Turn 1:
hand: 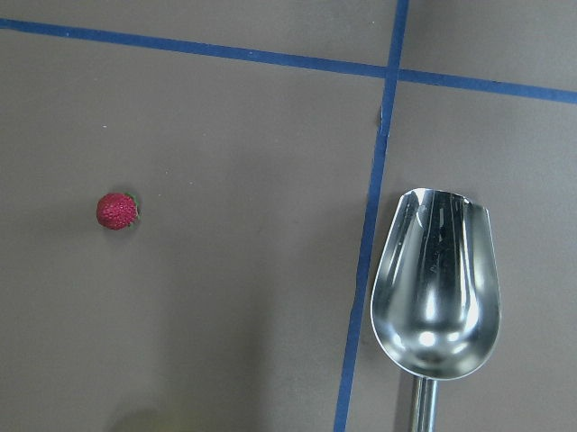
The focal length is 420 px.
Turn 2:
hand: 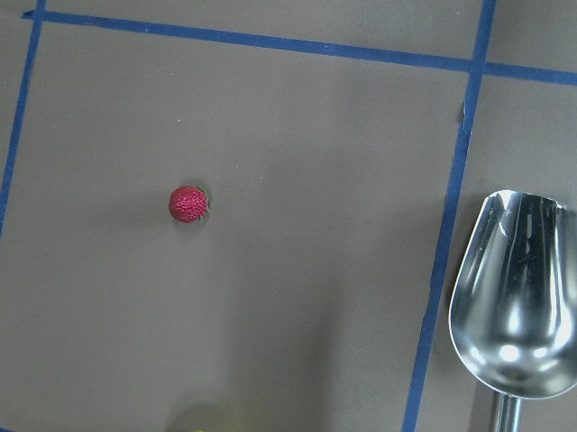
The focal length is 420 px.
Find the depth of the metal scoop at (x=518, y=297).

roughly 11.9in

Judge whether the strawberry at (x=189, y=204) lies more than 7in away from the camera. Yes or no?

yes

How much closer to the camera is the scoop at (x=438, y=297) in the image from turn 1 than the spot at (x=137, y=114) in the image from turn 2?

1.9in

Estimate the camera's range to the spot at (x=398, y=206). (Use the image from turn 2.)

roughly 13.3in

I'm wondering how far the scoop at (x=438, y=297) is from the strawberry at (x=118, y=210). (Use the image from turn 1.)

roughly 10.4in

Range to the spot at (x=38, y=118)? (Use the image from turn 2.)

roughly 15.3in

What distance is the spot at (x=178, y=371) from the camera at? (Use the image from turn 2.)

roughly 14.4in

